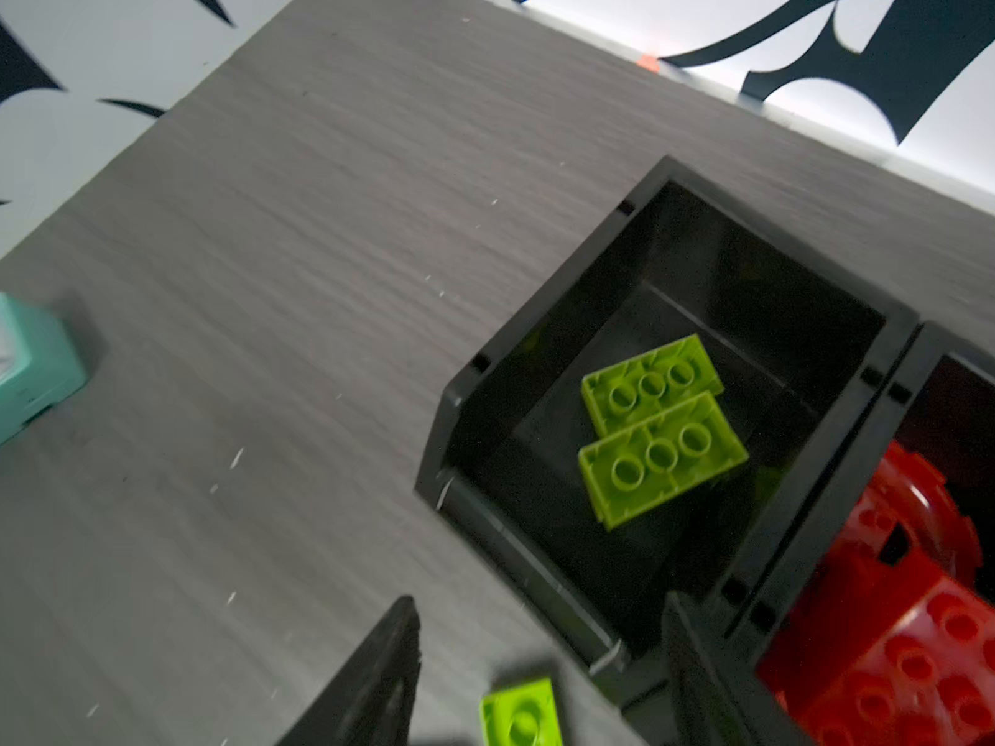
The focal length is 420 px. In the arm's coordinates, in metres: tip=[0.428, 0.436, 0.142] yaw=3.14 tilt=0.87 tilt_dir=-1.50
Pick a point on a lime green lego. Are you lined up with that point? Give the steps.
Lime green lego: pixel (643, 464)
Where the gripper would land if lowered straight down: (557, 594)
Gap right in the picture ≈ 0.037 m
Gap up in the picture ≈ 0.046 m
Picture right, in the arm's axes = (cos(yaw), sin(yaw)) = (cos(3.14), sin(3.14)) = (-1.000, 0.002)
Picture up, in the arm's axes = (-sin(yaw), cos(yaw)) = (-0.002, -1.000)
Move = gap right × picture right + gap up × picture up = 0.037 × (-1.000, 0.002) + 0.046 × (-0.002, -1.000) = (-0.037, -0.046) m
Goal = tip + move = (0.428, 0.436) + (-0.037, -0.046) = (0.391, 0.390) m
Distance to move = √((-0.037)² + (-0.046)²) = 0.059 m
Lined up (within 0.02 m)? 0.059 ≥ 0.02, so no
